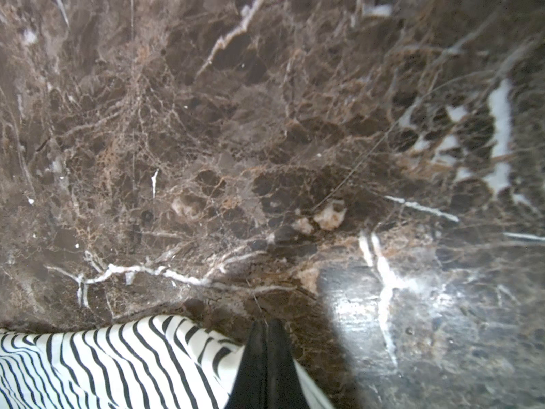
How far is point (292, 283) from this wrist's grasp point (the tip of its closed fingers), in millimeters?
40

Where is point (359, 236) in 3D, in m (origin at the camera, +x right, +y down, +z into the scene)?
(0.043, 0.015, 0.114)

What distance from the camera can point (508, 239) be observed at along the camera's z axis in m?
0.096

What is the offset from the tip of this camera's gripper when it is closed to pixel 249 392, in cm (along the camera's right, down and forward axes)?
(-0.3, -0.3, -3.4)

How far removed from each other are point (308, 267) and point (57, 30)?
0.207 m

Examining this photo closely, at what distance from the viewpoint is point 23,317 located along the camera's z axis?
0.237m

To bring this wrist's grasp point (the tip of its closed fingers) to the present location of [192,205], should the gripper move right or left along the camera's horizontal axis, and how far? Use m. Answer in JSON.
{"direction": "left", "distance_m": 0.046}

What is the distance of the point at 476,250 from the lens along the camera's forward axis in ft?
0.331

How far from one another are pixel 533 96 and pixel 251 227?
126 millimetres

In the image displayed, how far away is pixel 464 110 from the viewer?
91mm

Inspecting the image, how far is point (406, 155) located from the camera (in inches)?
3.96

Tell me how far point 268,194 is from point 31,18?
19.1cm

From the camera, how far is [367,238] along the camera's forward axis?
0.113 metres

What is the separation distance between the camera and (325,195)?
115mm

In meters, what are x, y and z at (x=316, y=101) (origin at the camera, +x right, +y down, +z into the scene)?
(0.020, -0.045, 0.106)

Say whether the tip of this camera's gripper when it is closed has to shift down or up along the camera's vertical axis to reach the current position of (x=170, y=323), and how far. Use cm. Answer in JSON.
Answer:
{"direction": "down", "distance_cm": 3.0}

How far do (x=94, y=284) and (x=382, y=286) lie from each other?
8.55 inches

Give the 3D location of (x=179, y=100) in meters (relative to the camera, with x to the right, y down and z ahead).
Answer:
(-0.052, -0.055, 0.127)

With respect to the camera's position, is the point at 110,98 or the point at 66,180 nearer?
the point at 110,98

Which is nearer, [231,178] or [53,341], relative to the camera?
[231,178]

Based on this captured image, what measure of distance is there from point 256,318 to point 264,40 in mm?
145

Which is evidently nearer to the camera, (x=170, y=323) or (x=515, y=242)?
(x=515, y=242)

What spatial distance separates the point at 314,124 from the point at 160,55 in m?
0.093

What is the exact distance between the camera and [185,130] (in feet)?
0.426

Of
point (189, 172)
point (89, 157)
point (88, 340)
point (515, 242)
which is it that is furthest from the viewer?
point (88, 340)

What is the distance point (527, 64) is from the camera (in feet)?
0.273

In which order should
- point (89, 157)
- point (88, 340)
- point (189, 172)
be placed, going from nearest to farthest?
1. point (189, 172)
2. point (89, 157)
3. point (88, 340)
